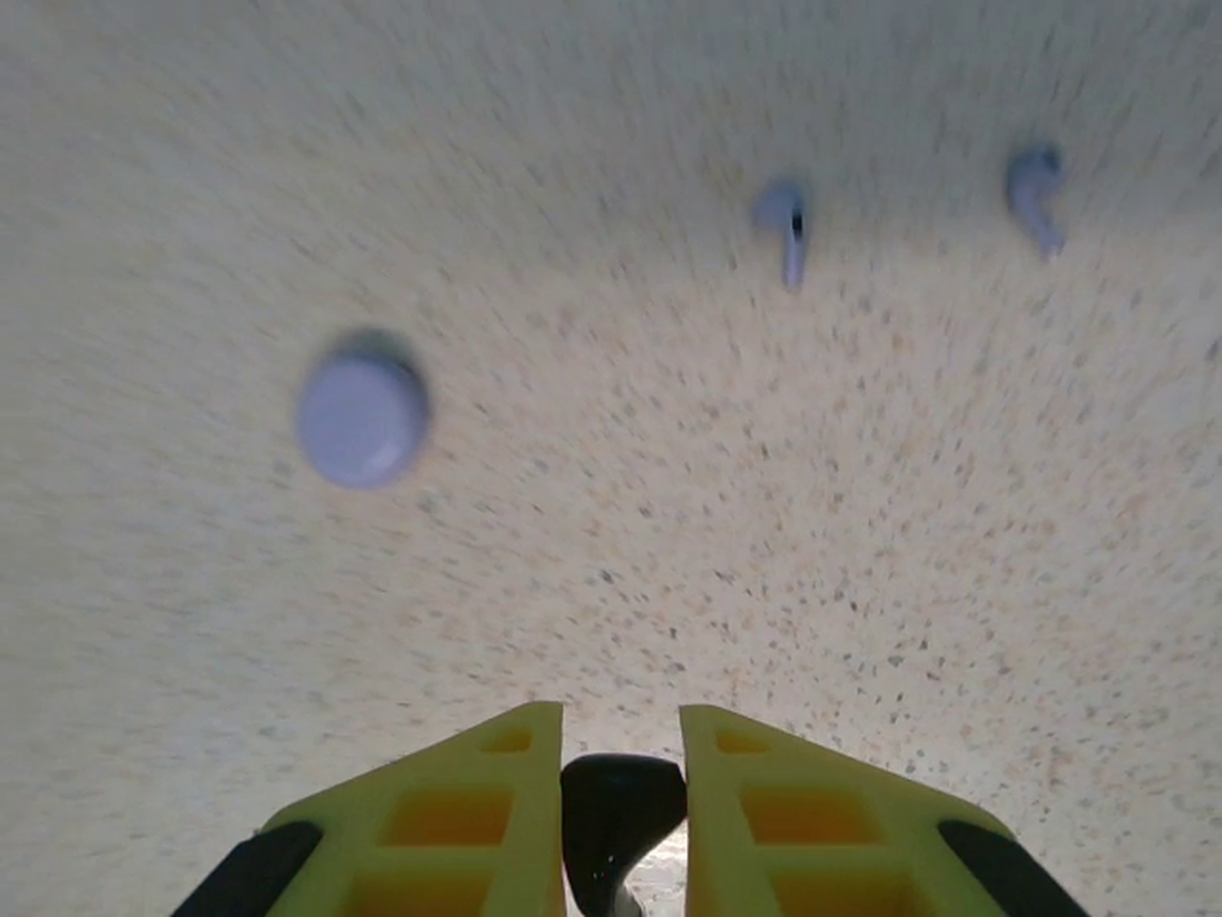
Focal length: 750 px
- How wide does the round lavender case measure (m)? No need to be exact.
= 0.05
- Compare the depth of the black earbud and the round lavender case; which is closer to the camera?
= black earbud
